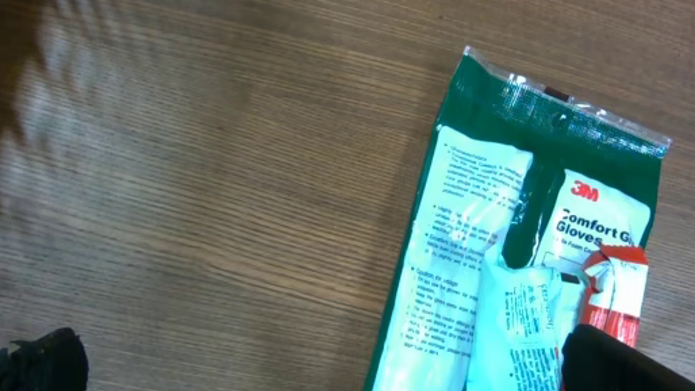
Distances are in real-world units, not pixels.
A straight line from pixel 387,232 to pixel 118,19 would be 18.3 cm long.
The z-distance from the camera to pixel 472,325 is 21.8 cm.
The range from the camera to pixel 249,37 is 24.0 cm.
